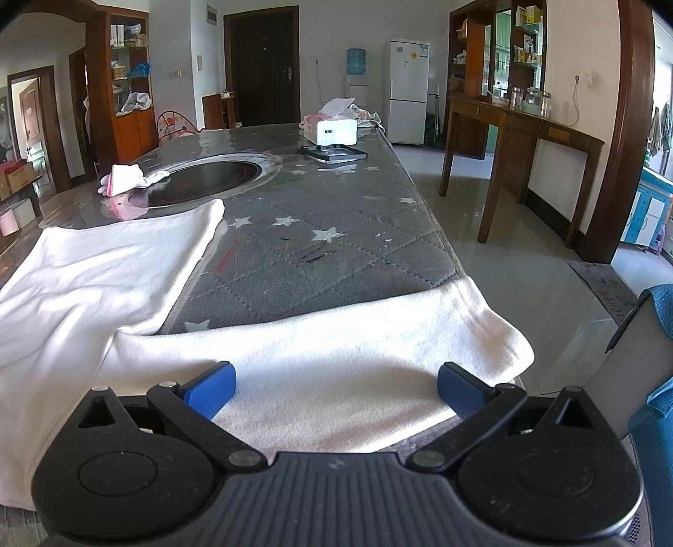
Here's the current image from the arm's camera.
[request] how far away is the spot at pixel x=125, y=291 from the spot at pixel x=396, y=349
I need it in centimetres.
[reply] 20 cm.
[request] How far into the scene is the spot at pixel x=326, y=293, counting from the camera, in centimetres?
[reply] 22 cm.
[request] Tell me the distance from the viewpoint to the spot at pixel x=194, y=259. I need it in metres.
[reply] 0.24 m.
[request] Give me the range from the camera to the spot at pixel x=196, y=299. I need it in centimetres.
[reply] 21 cm.
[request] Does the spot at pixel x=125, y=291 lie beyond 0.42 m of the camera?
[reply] No.
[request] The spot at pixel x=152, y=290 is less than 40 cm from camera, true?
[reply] Yes.
